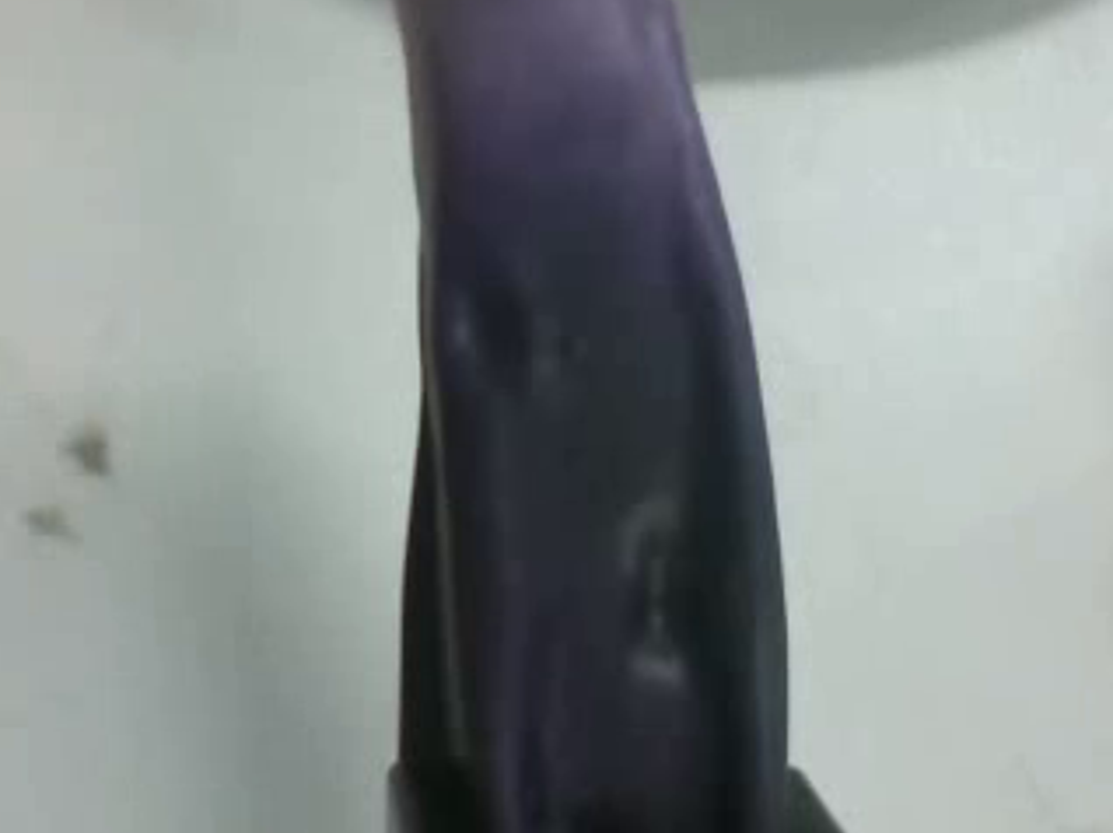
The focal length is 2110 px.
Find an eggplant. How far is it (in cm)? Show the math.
Pixel: (596, 537)
Opposite edges: (428, 440), (760, 430)
Span in the image = sqrt((760 - 428)^2 + (440 - 430)^2) = 332 px
True span: about 2.5 cm
Depth = focal length * true span / span in the image = 2110 * 2.5 / 332 = 15.9 cm
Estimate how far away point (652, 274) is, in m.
0.158
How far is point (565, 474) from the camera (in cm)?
15.8
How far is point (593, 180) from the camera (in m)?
0.158
